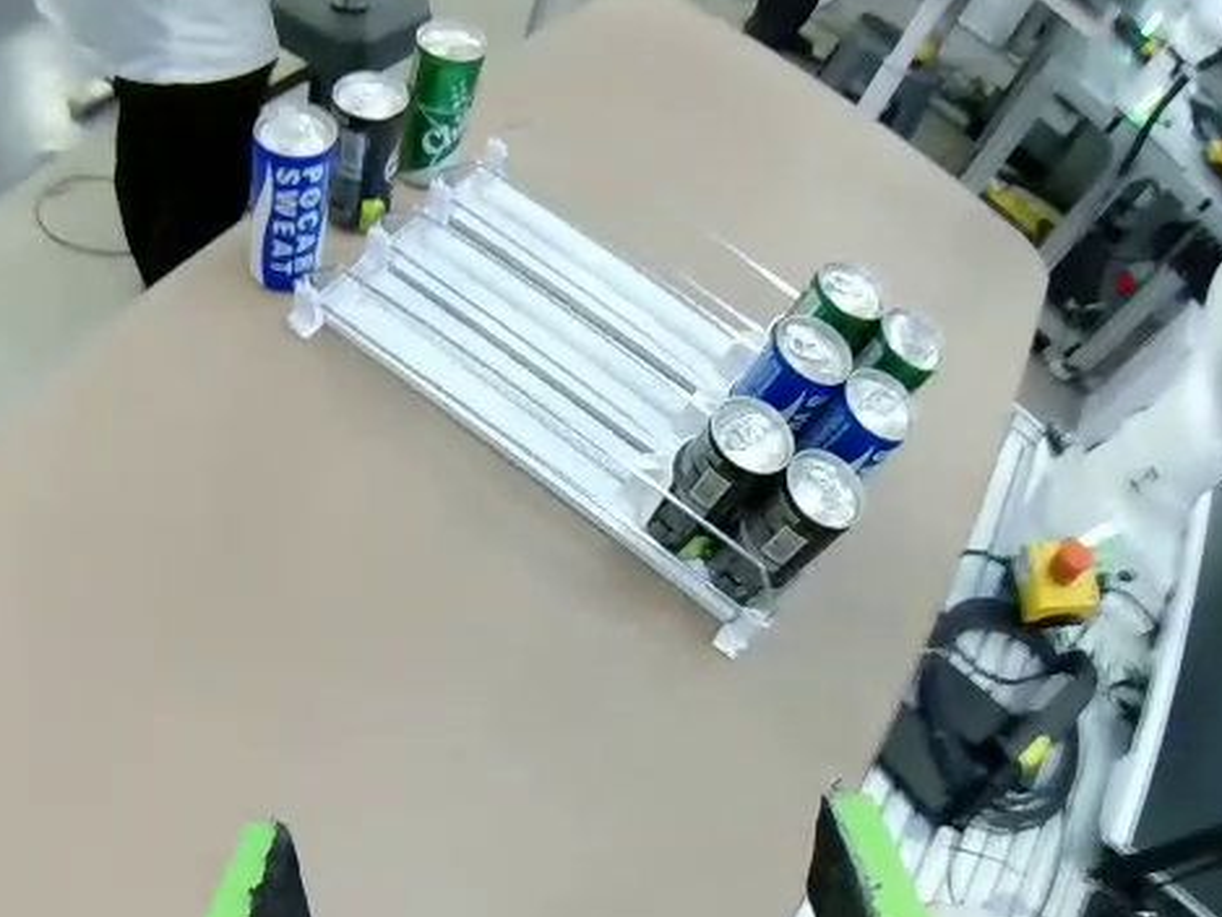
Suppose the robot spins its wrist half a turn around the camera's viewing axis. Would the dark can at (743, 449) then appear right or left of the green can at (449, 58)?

Left

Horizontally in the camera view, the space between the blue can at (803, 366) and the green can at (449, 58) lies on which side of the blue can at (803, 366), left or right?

Left

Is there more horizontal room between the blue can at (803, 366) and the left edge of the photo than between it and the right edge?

Yes

